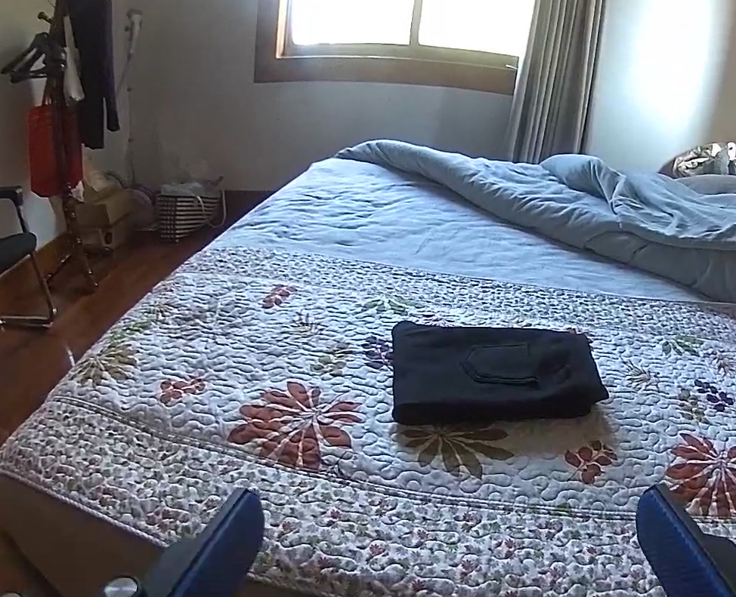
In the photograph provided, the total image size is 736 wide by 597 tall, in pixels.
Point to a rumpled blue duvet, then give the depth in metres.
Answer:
(678, 221), 1.074 metres

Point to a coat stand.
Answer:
(55, 80)

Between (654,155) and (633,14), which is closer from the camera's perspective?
(633,14)

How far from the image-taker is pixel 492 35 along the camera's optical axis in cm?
210.6

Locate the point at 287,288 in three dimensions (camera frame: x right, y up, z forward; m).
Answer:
(-0.169, 0.022, 0.963)

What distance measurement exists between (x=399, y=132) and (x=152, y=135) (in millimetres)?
1542

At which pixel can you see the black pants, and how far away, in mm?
[494,381], 649 mm

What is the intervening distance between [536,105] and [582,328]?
4.952 ft

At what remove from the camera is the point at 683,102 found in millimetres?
1843

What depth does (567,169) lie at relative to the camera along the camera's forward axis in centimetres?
152.9

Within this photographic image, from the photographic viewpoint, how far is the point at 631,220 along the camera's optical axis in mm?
1144

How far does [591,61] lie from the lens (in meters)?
1.783

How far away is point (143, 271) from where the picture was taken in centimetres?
215.7

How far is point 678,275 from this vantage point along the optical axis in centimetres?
103.9

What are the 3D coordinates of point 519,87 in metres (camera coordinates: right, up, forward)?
(0.668, 1.021, 1.960)

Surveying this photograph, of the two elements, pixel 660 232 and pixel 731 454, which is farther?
pixel 660 232

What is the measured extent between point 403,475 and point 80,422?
0.494 m

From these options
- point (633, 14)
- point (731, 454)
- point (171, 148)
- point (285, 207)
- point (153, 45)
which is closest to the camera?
point (731, 454)

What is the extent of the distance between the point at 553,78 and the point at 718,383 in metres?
1.704

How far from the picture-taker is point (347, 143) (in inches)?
95.04
